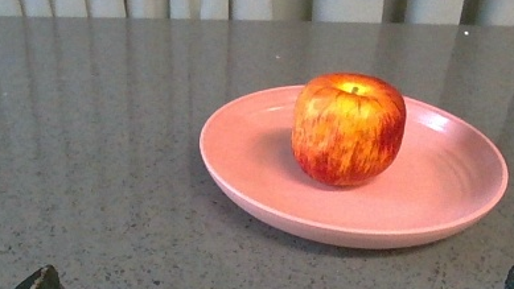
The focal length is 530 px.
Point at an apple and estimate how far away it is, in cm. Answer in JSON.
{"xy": [349, 124], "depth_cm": 30.3}
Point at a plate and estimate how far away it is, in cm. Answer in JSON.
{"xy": [445, 180], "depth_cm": 34.9}
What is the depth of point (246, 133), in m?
0.389
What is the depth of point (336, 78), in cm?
33.9
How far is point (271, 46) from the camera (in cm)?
62.7
